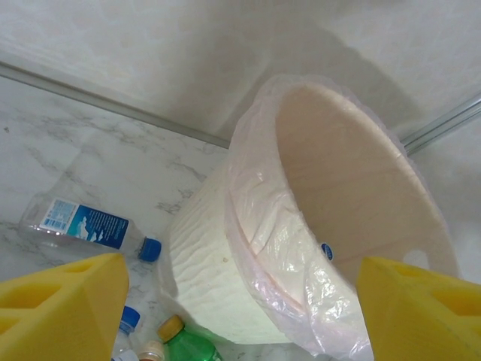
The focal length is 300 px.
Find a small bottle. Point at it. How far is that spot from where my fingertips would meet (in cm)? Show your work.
Where the fingertips would meet: pixel (242, 271), depth ≈ 9.5 cm
Small bottle: pixel (54, 221), depth ≈ 33.2 cm
Ahead = object depth − fingertip depth = 33.2 − 9.5 = 23.7 cm
Right of the fingertips ≈ -21.1 cm
Down from the fingertips ≈ 1.8 cm
Straight-line distance = √(ahead² + right² + down²) = √(23.7² + (-21.1)² + 1.8²) = 31.8 cm
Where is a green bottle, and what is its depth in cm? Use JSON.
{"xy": [188, 346], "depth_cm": 35.9}
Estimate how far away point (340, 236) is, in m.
0.43
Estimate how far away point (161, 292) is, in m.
0.39
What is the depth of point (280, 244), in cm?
20.4
